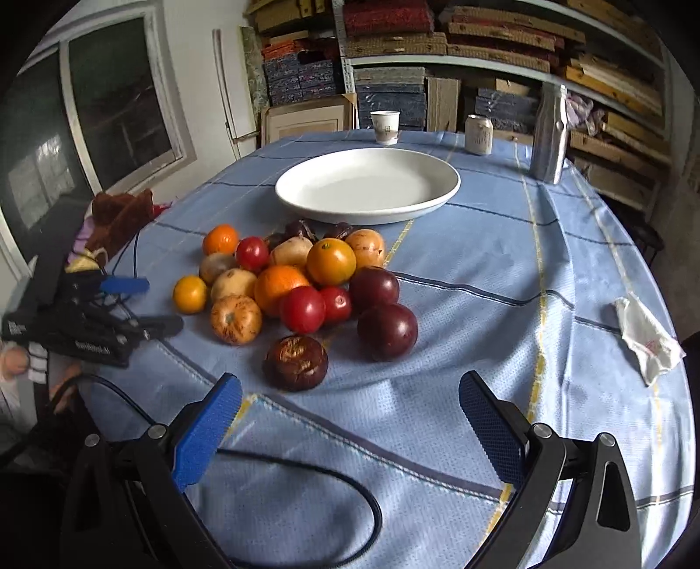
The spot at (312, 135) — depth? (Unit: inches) 29.3
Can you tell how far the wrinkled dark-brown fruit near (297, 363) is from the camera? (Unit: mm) 157
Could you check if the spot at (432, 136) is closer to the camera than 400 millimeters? no
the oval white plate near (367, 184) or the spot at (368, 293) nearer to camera spot at (368, 293)
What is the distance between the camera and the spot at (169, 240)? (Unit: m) 0.364
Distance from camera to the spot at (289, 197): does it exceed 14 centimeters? yes
